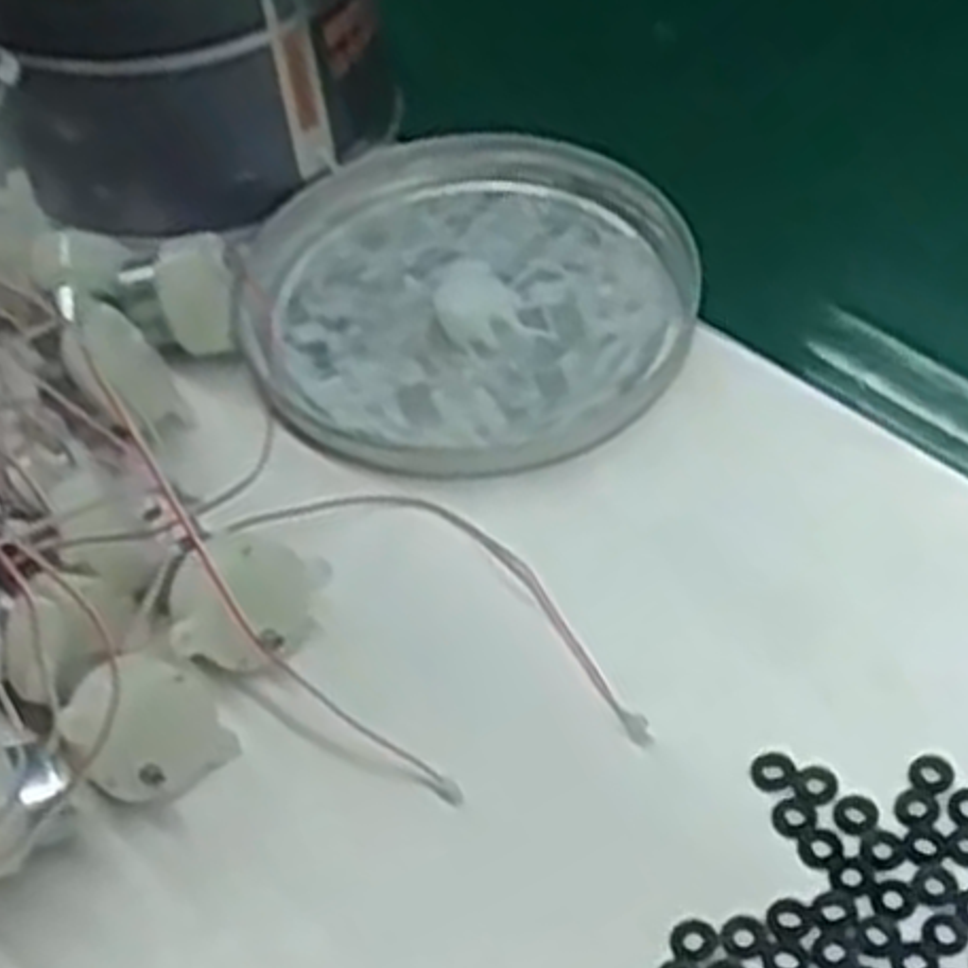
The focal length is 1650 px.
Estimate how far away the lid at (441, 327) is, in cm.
48.1
